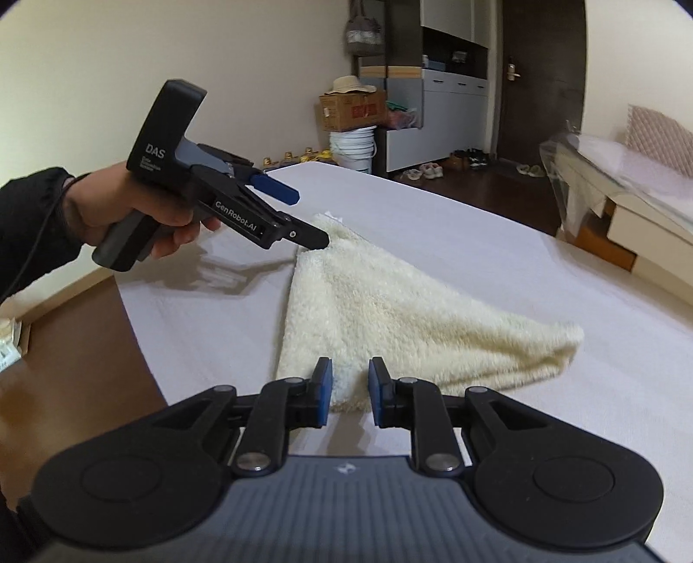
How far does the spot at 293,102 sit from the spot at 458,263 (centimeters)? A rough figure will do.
about 193 centimetres
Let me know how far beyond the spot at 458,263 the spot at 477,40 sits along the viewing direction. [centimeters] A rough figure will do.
about 184 centimetres
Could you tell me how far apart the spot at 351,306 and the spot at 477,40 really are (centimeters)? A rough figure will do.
about 324 centimetres
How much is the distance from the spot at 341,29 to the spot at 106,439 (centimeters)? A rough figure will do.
about 244 centimetres
